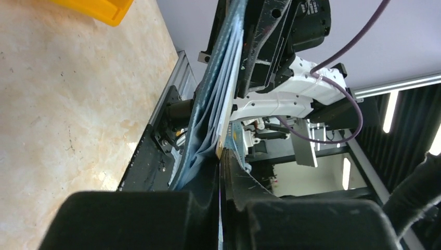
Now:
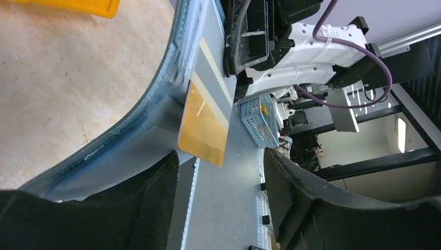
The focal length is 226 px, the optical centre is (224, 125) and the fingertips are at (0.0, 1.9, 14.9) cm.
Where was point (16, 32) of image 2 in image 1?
[19, 23]
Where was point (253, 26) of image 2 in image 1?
[262, 55]
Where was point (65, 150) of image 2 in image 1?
[49, 154]
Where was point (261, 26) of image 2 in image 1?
[269, 58]
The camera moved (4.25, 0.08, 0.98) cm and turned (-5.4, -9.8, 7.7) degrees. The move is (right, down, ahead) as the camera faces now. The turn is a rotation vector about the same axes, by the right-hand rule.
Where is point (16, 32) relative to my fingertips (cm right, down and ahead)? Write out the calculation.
Same point in image 1: (19, 23)
Lens distortion: small
Corrected for the turn = (19, 23) rotated by (5.4, 9.8, -7.7) degrees = (63, 36)
Disparity in x = 63 - 16 = 47 px
Pixels from centre = 63 - 224 = -161 px
Depth = (focal length · move right - pixels from centre · move ahead) / disparity = (226 · 4.25 - (-161) · 0.98) / 47 = (960.5 - (-157.78)) / 47 = 1118.28 / 47 = 23.8 cm
Right of the camera ≈ -22.2 cm
Down from the camera ≈ -9.9 cm
Offset = (right, down, depth) - fingertips = (-22.2, -9.9, 23.8) - (0.0, 1.9, 14.9) = (-22.2, -11.8, 8.9) cm
Between the fingers? no
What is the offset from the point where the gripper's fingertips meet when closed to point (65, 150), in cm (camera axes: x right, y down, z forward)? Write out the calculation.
Same point in image 1: (49, 154)
Lens distortion: small
Corrected for the turn = (49, 154) rotated by (5.4, 9.8, -7.7) degrees = (109, 149)
Disparity in x = 109 - 65 = 44 px
Pixels from centre = 109 - 224 = -115 px
Depth = (focal length · move right - pixels from centre · move ahead) / disparity = (226 · 4.25 - (-115) · 0.98) / 44 = (960.5 - (-112.7)) / 44 = 1073.2 / 44 = 24.4 cm
Right of the camera ≈ -17.5 cm
Down from the camera ≈ 2.8 cm
Offset = (right, down, depth) - fingertips = (-17.5, 2.8, 24.4) - (0.0, 1.9, 14.9) = (-17.5, 0.9, 9.5) cm
Between the fingers? no
